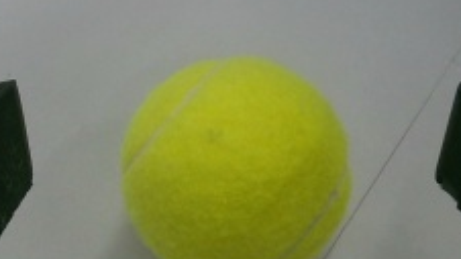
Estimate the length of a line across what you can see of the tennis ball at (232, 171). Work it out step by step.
Real size ≈ 5.9 cm
Edge pixels: (122, 179), (348, 163)
Size in the image = √((348 − 122)² + (179 − 163)²) = 227 px
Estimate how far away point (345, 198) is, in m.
0.120
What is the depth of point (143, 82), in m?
0.179
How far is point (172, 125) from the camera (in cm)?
10.6
